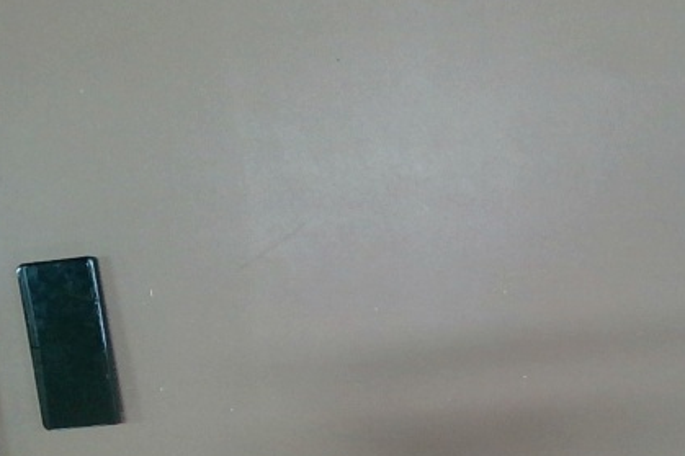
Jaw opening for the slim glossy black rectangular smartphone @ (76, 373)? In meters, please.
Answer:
Approximately 0.074 m.
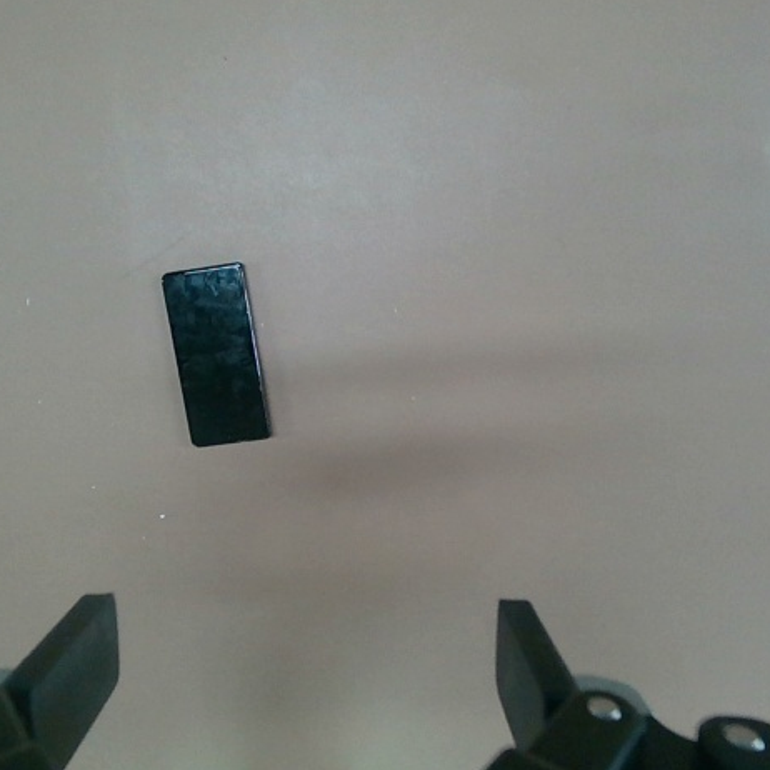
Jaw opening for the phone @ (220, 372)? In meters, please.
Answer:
Approximately 0.071 m.
